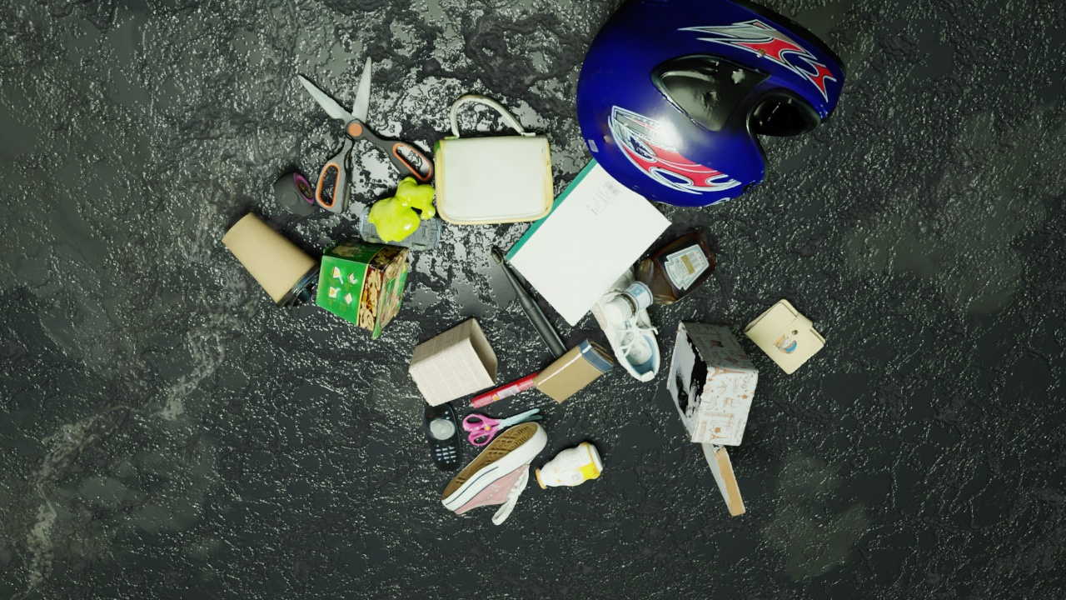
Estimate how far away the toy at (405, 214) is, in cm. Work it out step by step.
Opposite edges: (376, 232), (433, 187)
Actual size across the view ≈ 10.2 cm
Size in the image = √((433 − 376)² + (232 − 187)²) = 73 px
Focal length ≈ 760 px
Distance from the camera = focal length × actual size / size in the image = 760 × 10.2 / 73 = 106.2 cm
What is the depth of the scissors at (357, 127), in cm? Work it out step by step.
Opposite edges: (299, 75), (346, 208)
Actual size across the view ≈ 19.8 cm
Size in the image = √((346 − 299)² + (208 − 75)²) = 141 px
Distance from the camera = focal length × actual size / size in the image = 760 × 19.8 / 141 = 106.7 cm
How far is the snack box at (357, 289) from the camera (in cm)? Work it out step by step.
Opposite edges: (372, 243), (373, 338)
Actual size across the view ≈ 13.9 cm
Size in the image = √((373 − 372)² + (338 − 243)²) = 95 px
Distance from the camera = focal length × actual size / size in the image = 760 × 13.9 / 95 = 111.2 cm
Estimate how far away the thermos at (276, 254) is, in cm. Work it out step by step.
Opposite edges: (240, 218), (309, 298)
Actual size across the view ≈ 15.3 cm
Size in the image = √((309 − 240)² + (298 − 218)²) = 106 px
Distance from the camera = focal length × actual size / size in the image = 760 × 15.3 / 106 = 109.7 cm
